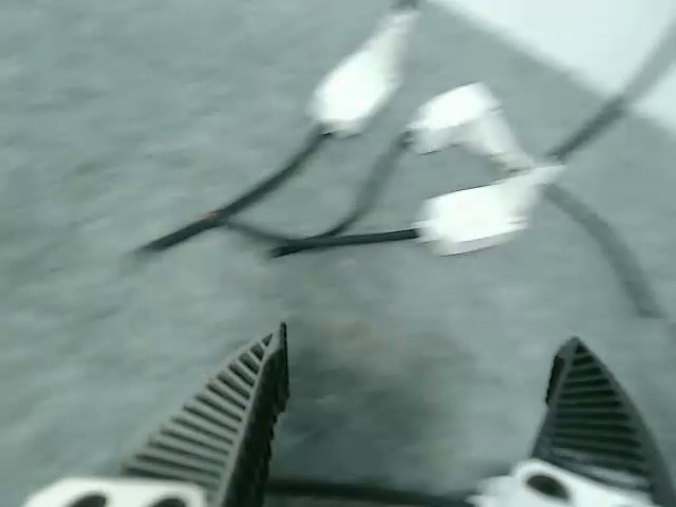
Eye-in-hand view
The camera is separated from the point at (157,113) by 185 millimeters.
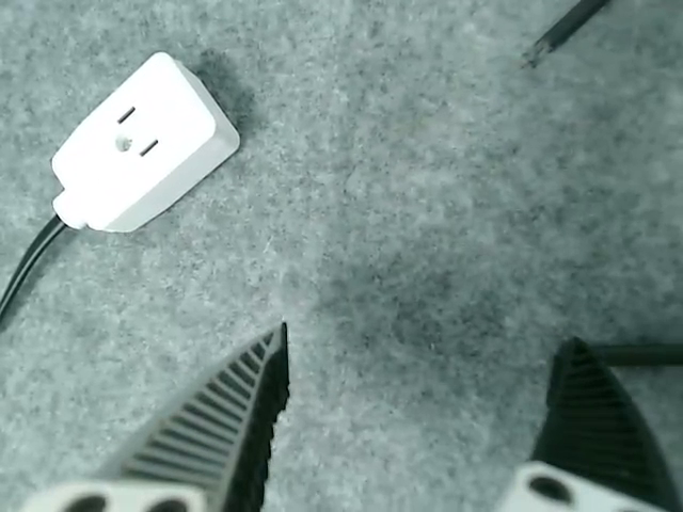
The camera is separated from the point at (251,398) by 87 millimeters.
